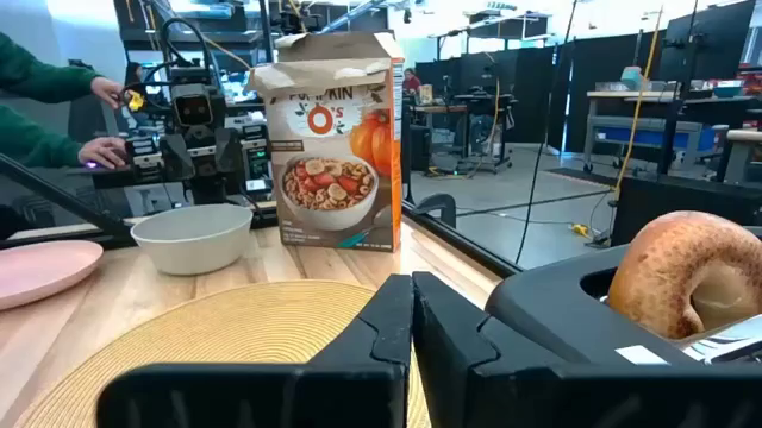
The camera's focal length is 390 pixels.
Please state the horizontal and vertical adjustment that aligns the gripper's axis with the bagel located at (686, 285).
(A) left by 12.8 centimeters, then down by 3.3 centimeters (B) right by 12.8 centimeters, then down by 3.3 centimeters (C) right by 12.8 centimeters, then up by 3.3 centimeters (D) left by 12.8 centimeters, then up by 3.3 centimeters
B
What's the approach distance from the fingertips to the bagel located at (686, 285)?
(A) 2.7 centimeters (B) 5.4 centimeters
B
